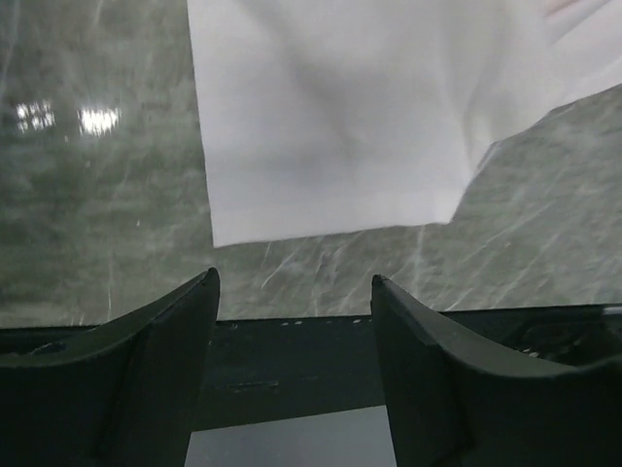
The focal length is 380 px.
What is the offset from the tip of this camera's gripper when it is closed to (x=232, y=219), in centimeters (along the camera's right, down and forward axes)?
(-4.5, -2.9, 10.2)

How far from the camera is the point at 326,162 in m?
0.250

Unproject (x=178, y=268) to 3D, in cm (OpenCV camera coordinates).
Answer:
(-8.9, 2.2, 25.9)

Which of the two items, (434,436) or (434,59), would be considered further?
(434,59)

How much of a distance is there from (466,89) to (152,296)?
0.837ft

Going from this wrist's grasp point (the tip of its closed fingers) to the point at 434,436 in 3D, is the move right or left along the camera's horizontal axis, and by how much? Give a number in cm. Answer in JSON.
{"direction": "right", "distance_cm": 3.0}

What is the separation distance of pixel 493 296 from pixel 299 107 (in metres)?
0.266

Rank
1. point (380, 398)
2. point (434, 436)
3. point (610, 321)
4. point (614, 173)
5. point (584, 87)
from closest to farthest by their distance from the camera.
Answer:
point (434, 436) < point (584, 87) < point (614, 173) < point (380, 398) < point (610, 321)

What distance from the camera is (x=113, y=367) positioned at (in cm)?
7.1

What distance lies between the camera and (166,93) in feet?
0.672

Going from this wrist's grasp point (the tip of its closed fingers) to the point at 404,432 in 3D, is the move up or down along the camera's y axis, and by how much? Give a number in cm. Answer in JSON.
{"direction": "down", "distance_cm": 3.3}

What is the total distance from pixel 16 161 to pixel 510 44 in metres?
0.303

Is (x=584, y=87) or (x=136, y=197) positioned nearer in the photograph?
(x=136, y=197)

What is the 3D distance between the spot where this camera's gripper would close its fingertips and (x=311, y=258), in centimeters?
13.5

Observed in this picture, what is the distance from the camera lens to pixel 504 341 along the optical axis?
0.401m

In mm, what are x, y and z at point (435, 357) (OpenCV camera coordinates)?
(24, 23, 73)

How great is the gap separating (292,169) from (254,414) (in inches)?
9.06

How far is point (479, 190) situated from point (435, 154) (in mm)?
56

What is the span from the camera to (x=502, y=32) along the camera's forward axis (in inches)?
9.40

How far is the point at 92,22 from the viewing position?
0.594 feet

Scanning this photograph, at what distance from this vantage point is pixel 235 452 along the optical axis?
0.369 meters

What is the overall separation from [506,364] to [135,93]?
210mm

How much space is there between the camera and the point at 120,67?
0.193 metres

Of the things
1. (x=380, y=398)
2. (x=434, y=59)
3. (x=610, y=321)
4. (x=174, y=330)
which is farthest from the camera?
(x=610, y=321)

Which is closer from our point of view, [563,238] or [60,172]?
[60,172]

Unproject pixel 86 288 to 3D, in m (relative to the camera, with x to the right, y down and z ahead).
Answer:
(-0.146, 0.034, 0.247)

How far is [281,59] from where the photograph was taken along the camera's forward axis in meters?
0.212
